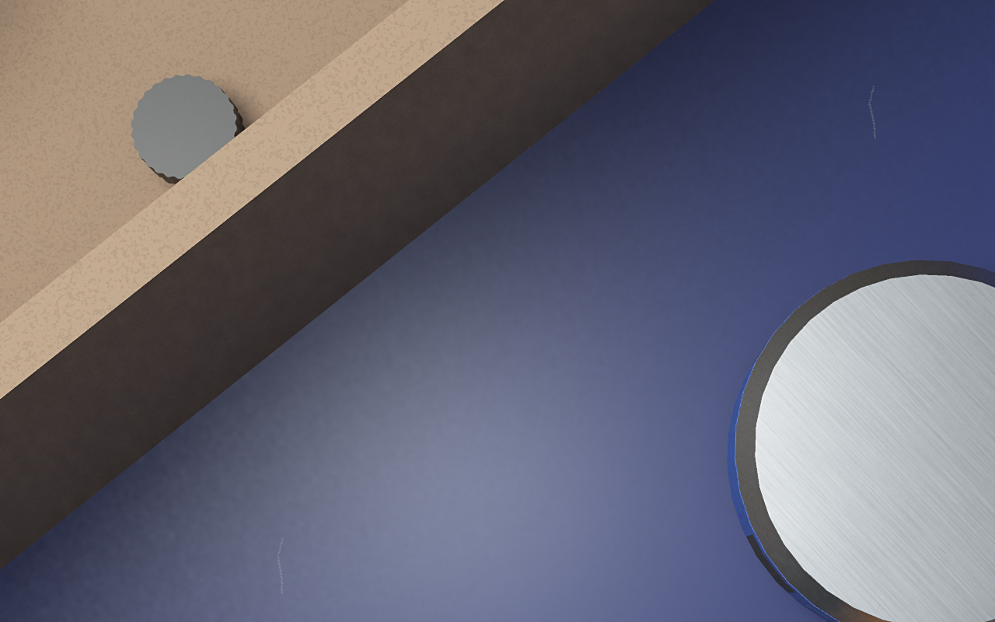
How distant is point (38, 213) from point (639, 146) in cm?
14.7

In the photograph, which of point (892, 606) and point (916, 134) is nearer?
point (892, 606)

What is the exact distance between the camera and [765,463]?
0.419 meters

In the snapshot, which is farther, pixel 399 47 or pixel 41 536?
pixel 41 536

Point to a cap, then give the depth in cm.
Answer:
(183, 125), 45.7 cm

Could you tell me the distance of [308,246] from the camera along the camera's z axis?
40.1 centimetres

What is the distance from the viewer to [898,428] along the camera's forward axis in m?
0.418

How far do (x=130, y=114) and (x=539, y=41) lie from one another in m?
0.127

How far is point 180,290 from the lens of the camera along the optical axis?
36.3cm

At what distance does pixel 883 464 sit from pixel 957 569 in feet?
0.089

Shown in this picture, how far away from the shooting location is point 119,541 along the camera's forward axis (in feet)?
1.504

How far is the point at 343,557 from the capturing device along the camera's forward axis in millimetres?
455

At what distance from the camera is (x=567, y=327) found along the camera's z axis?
460mm

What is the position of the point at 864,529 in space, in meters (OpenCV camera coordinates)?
(0.079, 0.047, 0.416)

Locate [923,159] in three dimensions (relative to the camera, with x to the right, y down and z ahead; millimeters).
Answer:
(103, -36, 462)

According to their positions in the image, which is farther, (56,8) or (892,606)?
(56,8)

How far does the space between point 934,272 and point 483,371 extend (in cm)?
10.9

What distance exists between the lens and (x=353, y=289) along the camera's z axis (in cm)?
46.4
